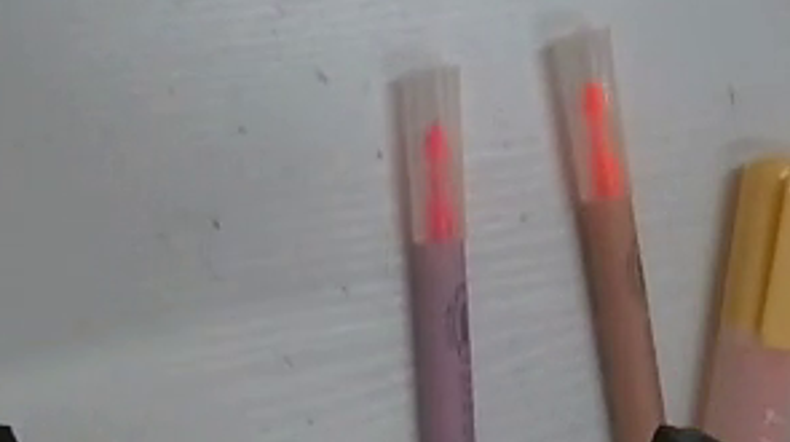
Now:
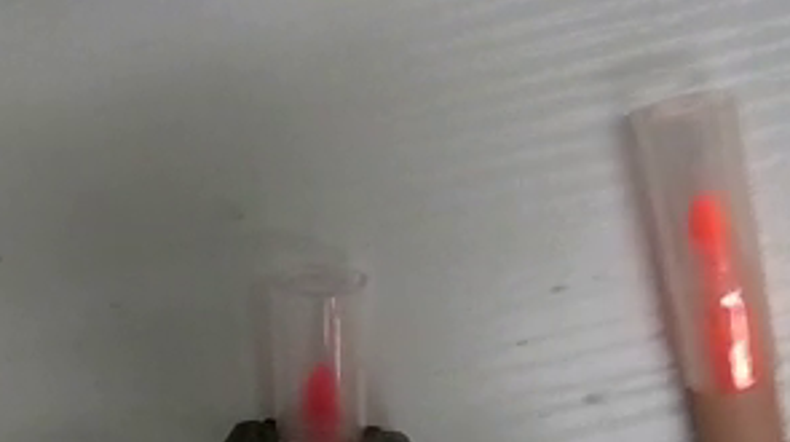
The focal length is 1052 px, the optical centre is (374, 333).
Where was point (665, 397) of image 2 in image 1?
[569, 218]
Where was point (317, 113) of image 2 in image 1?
[383, 24]
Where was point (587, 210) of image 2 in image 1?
[528, 96]
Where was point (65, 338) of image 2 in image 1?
[215, 147]
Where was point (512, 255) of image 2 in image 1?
[486, 120]
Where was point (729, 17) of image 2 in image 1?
out of view
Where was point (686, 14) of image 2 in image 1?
out of view
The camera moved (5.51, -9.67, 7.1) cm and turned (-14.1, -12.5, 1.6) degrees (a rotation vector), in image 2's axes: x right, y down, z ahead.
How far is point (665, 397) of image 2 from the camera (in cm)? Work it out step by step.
In image 1: (569, 218)
Lens distortion: small
Without the rotation = (569, 218) rotated by (14.1, 12.5, -1.6) degrees = (835, -86)
Disparity in y = -86 - 397 = -483 px
Pixels from centre = -86 - 333 = -419 px
Depth = (focal length × move down - pixels from centre × move ahead) / disparity = (1052 × (-9.67) - (-419) × 7.1) / (-483) = (-10172.84 - (-2974.9)) / (-483) = -7197.94 / (-483) = 14.9 cm
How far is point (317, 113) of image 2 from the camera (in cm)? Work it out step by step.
In image 1: (383, 24)
Lens distortion: small
Without the rotation = (383, 24) rotated by (14.1, 12.5, -1.6) degrees = (619, -304)
Disparity in y = -304 - 113 = -417 px
Pixels from centre = -304 - 333 = -637 px
Depth = (focal length × move down - pixels from centre × move ahead) / disparity = (1052 × (-9.67) - (-637) × 7.1) / (-417) = (-10172.84 - (-4522.7)) / (-417) = -5650.14 / (-417) = 13.5 cm
